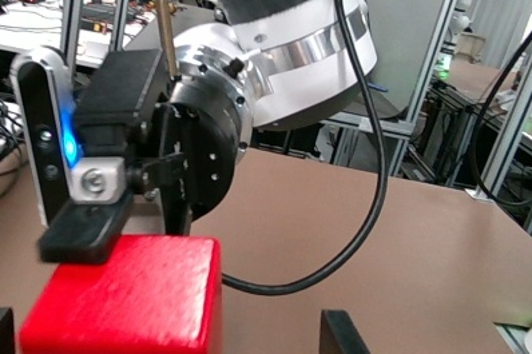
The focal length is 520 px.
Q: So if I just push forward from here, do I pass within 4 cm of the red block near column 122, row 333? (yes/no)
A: yes
